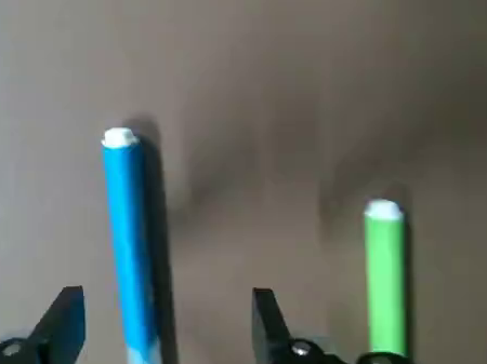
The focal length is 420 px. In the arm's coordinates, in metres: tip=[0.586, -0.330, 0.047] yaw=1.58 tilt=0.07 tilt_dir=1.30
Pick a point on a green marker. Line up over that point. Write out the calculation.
Green marker: at (385, 283)
Going straight down, the gripper lands at: (169, 262)
Gap right in the picture ≈ 0.099 m
Gap up in the picture ≈ -0.011 m
Picture right, in the arm's axes = (cos(yaw), sin(yaw)) = (cos(1.58), sin(1.58)) = (-0.009, 1.000)
Picture up, in the arm's axes = (-sin(yaw), cos(yaw)) = (-1.000, -0.009)
Move = gap right × picture right + gap up × picture up = 0.099 × (-0.009, 1.000) + (-0.011) × (-1.000, -0.009) = (0.010, 0.099) m
Target = tip + move = (0.586, -0.330) + (0.010, 0.099) = (0.596, -0.231) m
Length of the move = √(0.010² + 0.099²) = 0.100 m
Lined up before moving (within 0.02 m)? 0.100 ≥ 0.02, so no
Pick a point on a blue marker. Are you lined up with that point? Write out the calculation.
Blue marker: at (129, 239)
Going straight down, the gripper lands at: (169, 262)
Gap right in the picture ≈ -0.017 m
Gap up in the picture ≈ 0.015 m
Picture right, in the arm's axes = (cos(yaw), sin(yaw)) = (cos(1.58), sin(1.58)) = (-0.009, 1.000)
Picture up, in the arm's axes = (-sin(yaw), cos(yaw)) = (-1.000, -0.009)
Move = gap right × picture right + gap up × picture up = -0.017 × (-0.009, 1.000) + 0.015 × (-1.000, -0.009) = (-0.015, -0.017) m
Target = tip + move = (0.586, -0.330) + (-0.015, -0.017) = (0.571, -0.347) m
Length of the move = √((-0.015)² + (-0.017)²) = 0.023 m
Lined up (within 0.02 m)? 0.023 ≥ 0.02, so no
